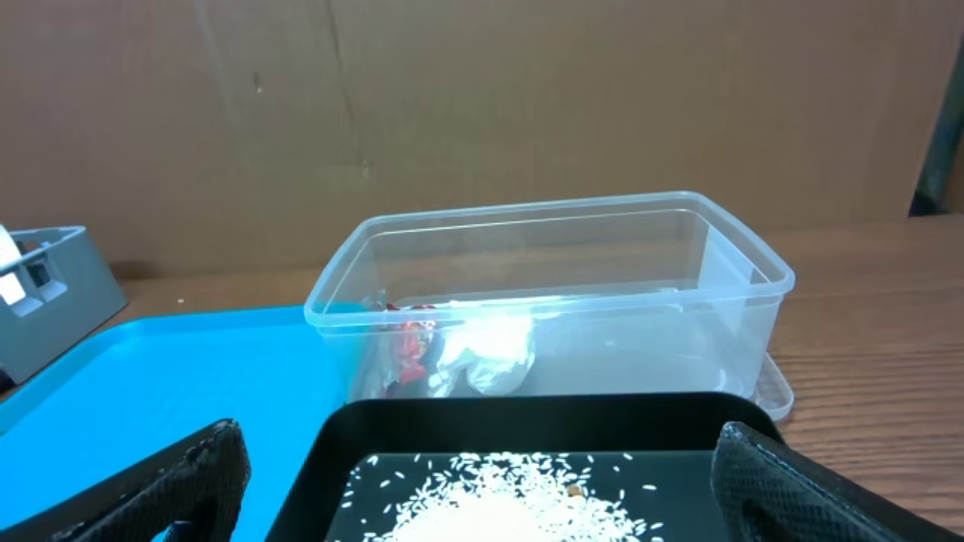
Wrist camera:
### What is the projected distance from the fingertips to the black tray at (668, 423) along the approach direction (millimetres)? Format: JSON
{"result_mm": 166}

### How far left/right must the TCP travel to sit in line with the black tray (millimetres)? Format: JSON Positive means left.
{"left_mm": -118}

